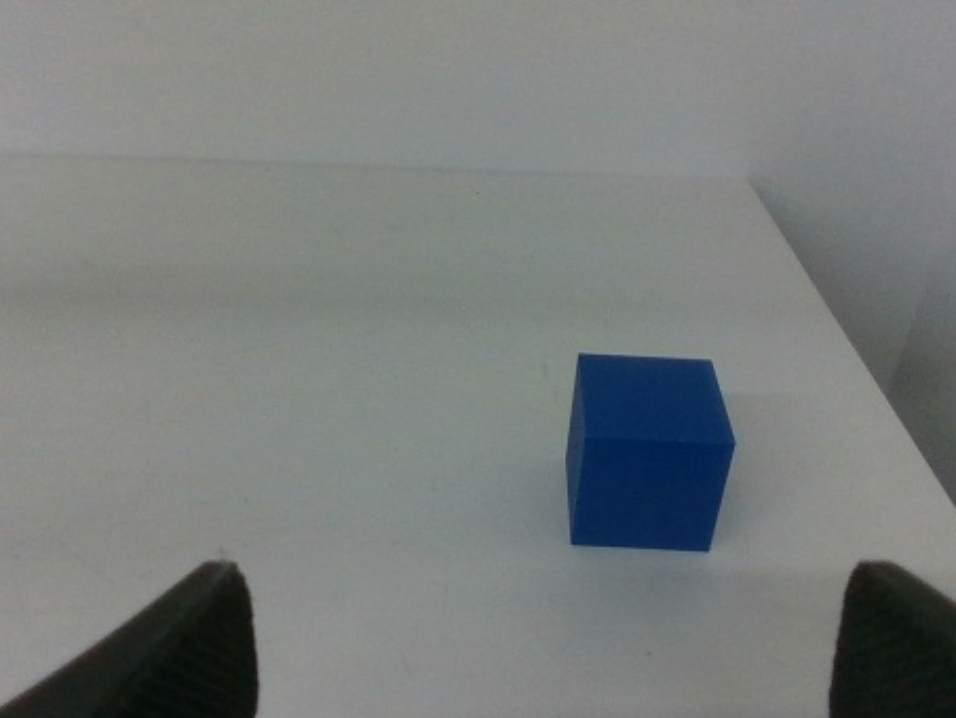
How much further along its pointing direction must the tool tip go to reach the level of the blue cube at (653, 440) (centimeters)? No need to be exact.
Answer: 18 centimeters
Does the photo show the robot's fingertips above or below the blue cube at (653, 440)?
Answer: Below
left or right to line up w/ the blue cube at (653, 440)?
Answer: Right
